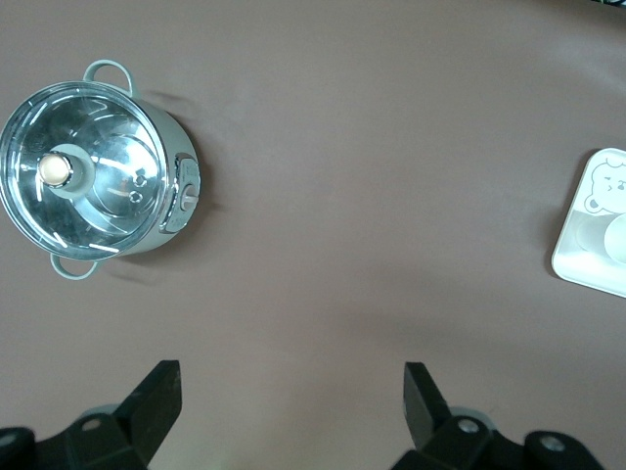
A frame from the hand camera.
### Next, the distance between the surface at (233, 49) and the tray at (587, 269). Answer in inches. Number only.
26.9

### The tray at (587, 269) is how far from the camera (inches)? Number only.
24.2

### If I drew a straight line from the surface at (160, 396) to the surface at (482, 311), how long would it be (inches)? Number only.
24.2

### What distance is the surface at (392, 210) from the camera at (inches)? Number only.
24.9

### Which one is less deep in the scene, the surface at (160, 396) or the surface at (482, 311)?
surface at (160, 396)

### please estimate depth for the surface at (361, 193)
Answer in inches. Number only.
24.9

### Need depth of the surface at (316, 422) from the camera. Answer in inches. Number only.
26.6

